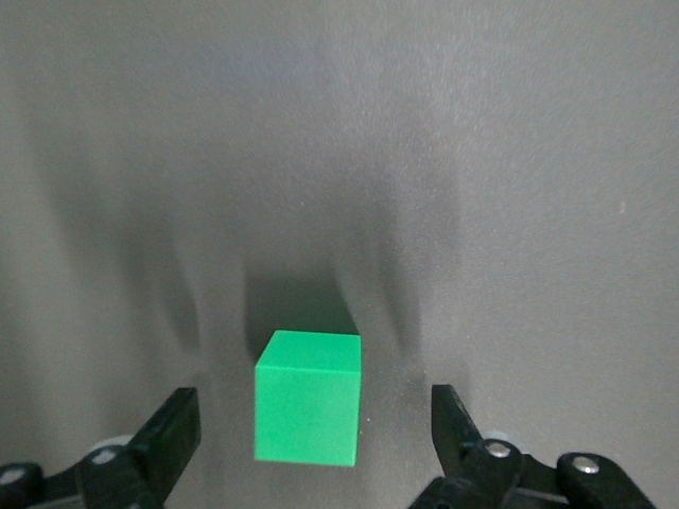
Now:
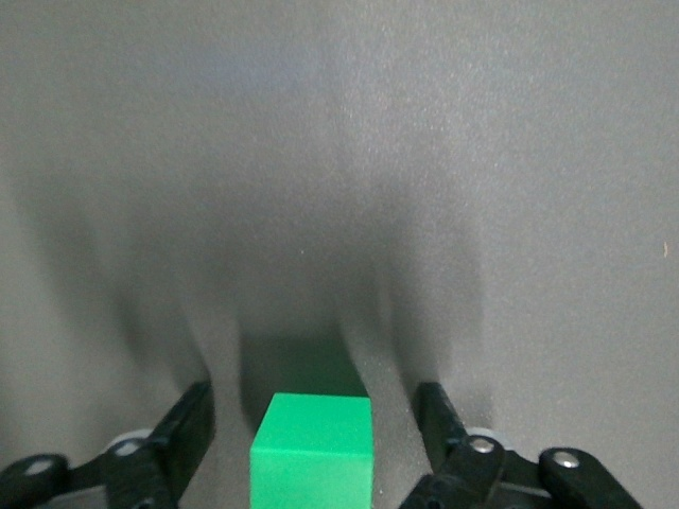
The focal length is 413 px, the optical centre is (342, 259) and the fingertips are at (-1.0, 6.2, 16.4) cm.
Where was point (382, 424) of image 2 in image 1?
[370, 359]
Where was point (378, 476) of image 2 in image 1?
[365, 406]
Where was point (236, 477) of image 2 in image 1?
[240, 405]
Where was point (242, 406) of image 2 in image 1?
[246, 341]
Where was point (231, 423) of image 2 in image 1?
[237, 357]
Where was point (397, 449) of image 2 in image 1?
[383, 381]
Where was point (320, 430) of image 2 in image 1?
[317, 355]
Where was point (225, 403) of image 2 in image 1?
[232, 339]
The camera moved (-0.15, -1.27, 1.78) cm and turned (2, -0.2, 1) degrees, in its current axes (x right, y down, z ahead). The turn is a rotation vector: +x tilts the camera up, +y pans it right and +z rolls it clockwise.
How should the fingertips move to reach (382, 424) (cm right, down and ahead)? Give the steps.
Same point in image 1: (370, 359)
Lens distortion: small
With the camera's turn undone = (370, 359) rotated by (-2, 0.2, -1) degrees = (374, 374)
Disparity in y = 374 - 424 = -50 px
Pixels from centre = 374 - 259 = 115 px
Depth = (focal length * move down - pixels from centre * move ahead) / disparity = (413 * (-1.27) - 115 * 1.78) / (-50) = (-524.51 - 204.7) / (-50) = -729.21 / (-50) = 14.6 cm
Right of the camera = (x - centre x) * depth / focal length = (382 - 342) * 14.6 / 413 = 1.4 cm
Down from the camera = (y - centre y) * depth / focal length = (424 - 259) * 14.6 / 413 = 5.8 cm
Offset = (right, down, depth) - fingertips = (1.4, 5.8, 14.6) - (-1.0, 6.2, 16.4) = (2.4, -0.4, -1.8) cm
If I closed now, would that point be between the fingertips? maybe
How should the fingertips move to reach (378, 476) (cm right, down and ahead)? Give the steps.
Same point in image 1: (365, 406)
Lens distortion: small
With the camera's turn undone = (365, 406) rotated by (-2, 0.2, -1) degrees = (369, 422)
Disparity in y = 422 - 476 = -54 px
Pixels from centre = 422 - 259 = 163 px
Depth = (focal length * move down - pixels from centre * move ahead) / disparity = (413 * (-1.27) - 163 * 1.78) / (-54) = (-524.51 - 290.14) / (-54) = -814.65 / (-54) = 15.1 cm
Right of the camera = (x - centre x) * depth / focal length = (378 - 342) * 15.1 / 413 = 1.3 cm
Down from the camera = (y - centre y) * depth / focal length = (476 - 259) * 15.1 / 413 = 7.9 cm
Offset = (right, down, depth) - fingertips = (1.3, 7.9, 15.1) - (-1.0, 6.2, 16.4) = (2.3, 1.7, -1.3) cm
If I closed now, would that point be between the fingertips? maybe
